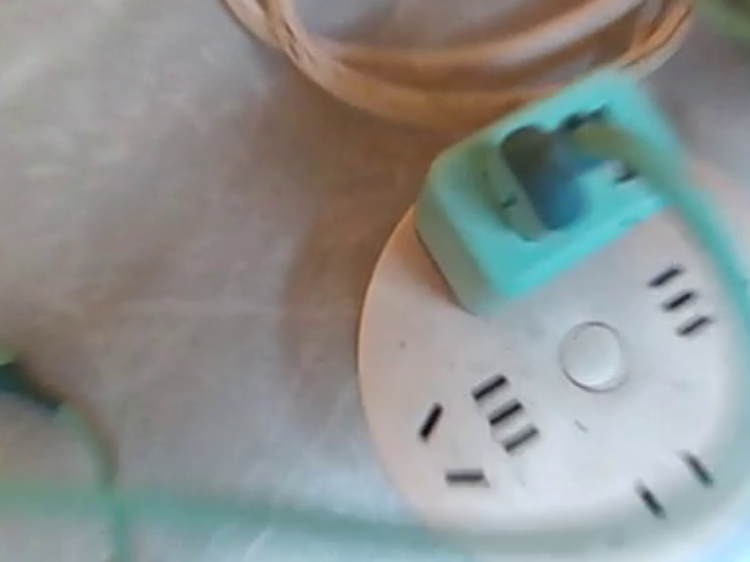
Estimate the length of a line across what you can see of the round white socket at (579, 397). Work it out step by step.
True span ≈ 8.3 cm
Opposite edges: (362, 399), (743, 396)
Span in the image = sqrt((743 - 362)^2 + (399 - 396)^2) = 381 px
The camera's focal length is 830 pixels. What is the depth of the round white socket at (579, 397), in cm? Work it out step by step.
Depth = focal length * true span / span in the image = 830 * 8.3 / 381 = 18.1 cm
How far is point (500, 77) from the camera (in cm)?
20.9
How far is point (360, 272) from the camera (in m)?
0.198
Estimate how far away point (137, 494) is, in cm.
18.3
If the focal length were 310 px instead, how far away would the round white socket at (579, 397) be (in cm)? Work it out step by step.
Depth = focal length * true span / span in the image = 310 * 8.3 / 381 = 6.8 cm
